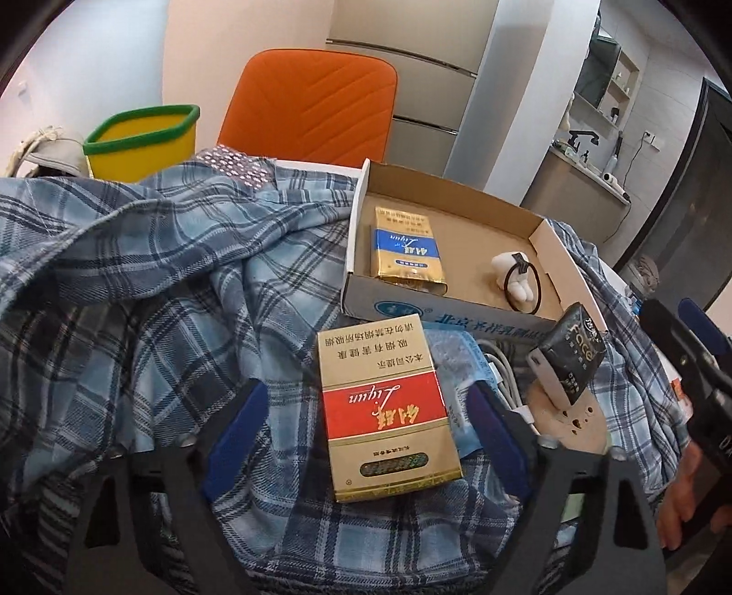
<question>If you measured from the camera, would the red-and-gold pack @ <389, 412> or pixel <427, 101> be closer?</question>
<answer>the red-and-gold pack @ <389, 412></answer>
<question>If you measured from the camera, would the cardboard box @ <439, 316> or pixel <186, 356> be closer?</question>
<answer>pixel <186, 356></answer>
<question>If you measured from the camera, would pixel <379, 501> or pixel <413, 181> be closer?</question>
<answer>pixel <379, 501></answer>
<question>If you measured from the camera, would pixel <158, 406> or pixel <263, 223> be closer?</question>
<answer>pixel <158, 406></answer>
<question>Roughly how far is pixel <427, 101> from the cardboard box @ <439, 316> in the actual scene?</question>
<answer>0.916 metres</answer>
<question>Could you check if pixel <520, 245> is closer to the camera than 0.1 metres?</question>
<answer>nope</answer>
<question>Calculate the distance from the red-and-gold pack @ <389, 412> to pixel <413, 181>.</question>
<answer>0.251 metres</answer>
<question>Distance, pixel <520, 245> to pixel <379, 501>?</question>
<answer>0.319 metres</answer>
